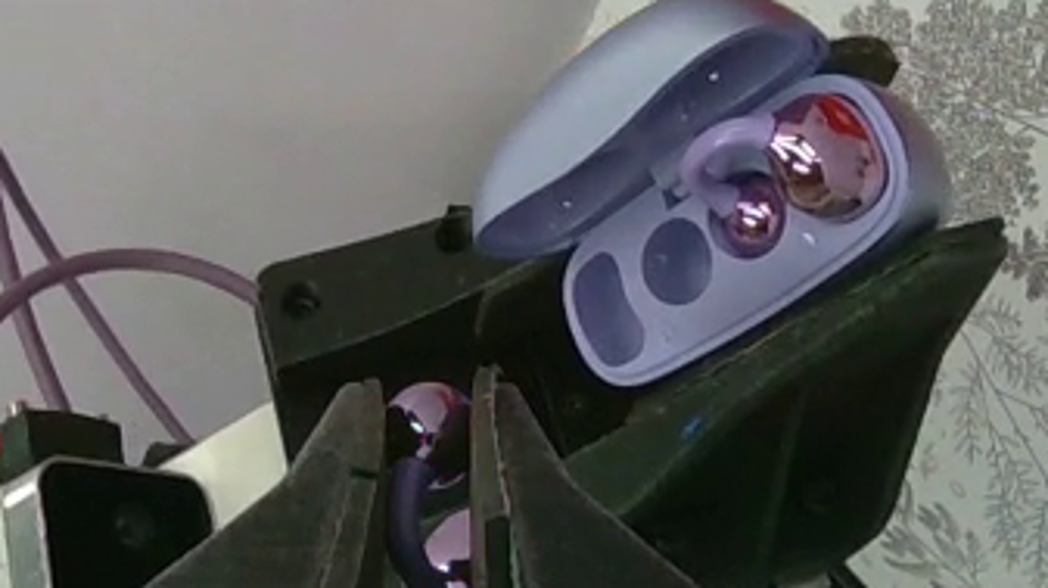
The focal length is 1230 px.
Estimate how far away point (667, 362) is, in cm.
19.1
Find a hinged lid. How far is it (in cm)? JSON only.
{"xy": [698, 54], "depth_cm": 16.4}
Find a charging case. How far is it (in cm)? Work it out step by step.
Pixel: (586, 175)
Endpoints: (613, 30), (776, 314)
Apparent size = √((776 − 613)² + (314 − 30)²) = 327 px
Real size ≈ 4.7 cm
Depth = focal length × real size / apparent size = 1230 × 4.7 / 327 = 17.7 cm
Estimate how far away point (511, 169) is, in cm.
18.6
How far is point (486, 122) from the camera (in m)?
0.842
